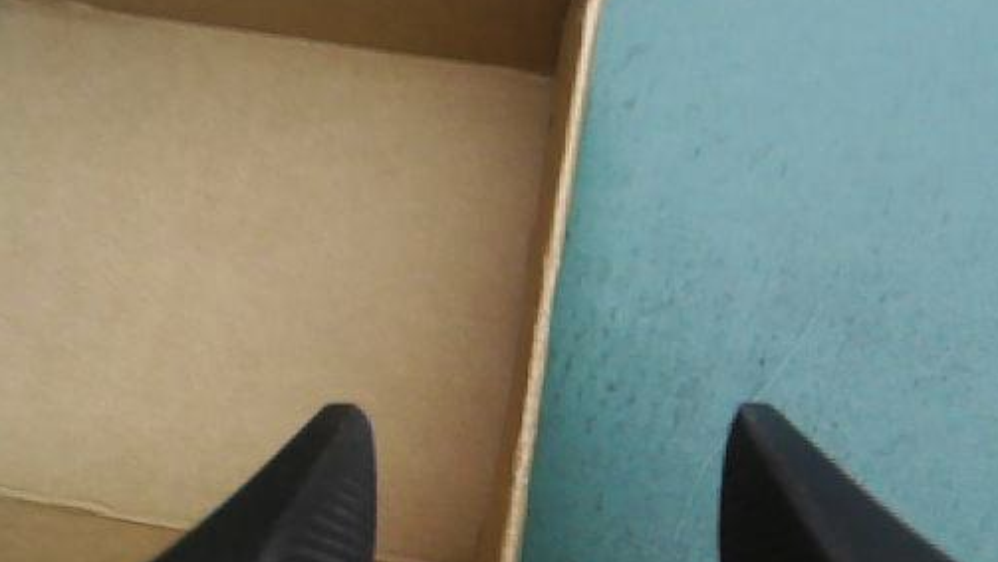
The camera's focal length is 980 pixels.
the box at (x=241, y=147) forward separation from fingertips along the gripper's axis: 23.6 centimeters
L/R of the box at (x=241, y=147) w.r.t. gripper: left
